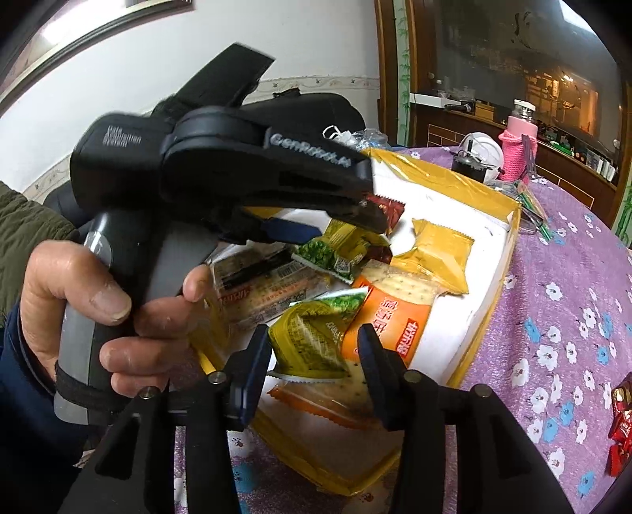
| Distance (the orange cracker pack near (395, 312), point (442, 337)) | 4.3 centimetres. |
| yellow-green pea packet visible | Yes. |
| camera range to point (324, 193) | 9.9 centimetres. |
